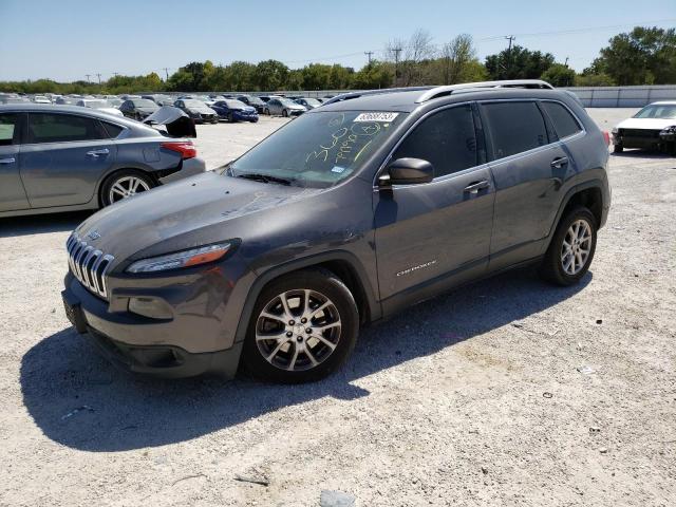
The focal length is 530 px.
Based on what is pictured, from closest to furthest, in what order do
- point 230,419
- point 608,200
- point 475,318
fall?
1. point 230,419
2. point 475,318
3. point 608,200

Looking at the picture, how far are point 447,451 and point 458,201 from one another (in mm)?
1726

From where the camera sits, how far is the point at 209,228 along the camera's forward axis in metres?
2.92

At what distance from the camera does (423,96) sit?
3.78m

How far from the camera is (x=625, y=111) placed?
37.8 meters

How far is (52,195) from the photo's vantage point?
6.88 m

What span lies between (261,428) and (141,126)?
232 inches

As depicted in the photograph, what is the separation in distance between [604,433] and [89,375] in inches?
121

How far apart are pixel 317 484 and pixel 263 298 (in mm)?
1016

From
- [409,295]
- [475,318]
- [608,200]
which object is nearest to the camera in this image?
[409,295]

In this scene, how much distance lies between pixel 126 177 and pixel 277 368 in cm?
510

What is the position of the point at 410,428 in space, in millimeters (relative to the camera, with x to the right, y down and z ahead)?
(385, 930, 2834)

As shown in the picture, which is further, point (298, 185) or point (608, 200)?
point (608, 200)

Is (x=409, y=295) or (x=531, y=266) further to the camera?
(x=531, y=266)

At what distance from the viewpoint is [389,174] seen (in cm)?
335

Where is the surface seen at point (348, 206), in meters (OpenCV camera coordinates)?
(0.06, -0.28, 3.22)

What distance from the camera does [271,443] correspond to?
9.02 ft

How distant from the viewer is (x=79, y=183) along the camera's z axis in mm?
6953

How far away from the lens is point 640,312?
428 cm

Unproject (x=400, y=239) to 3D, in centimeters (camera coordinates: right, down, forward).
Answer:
(40, -9, 340)

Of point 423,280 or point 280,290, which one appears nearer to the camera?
point 280,290

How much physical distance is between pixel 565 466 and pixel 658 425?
2.30 ft

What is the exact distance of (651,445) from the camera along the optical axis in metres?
2.67
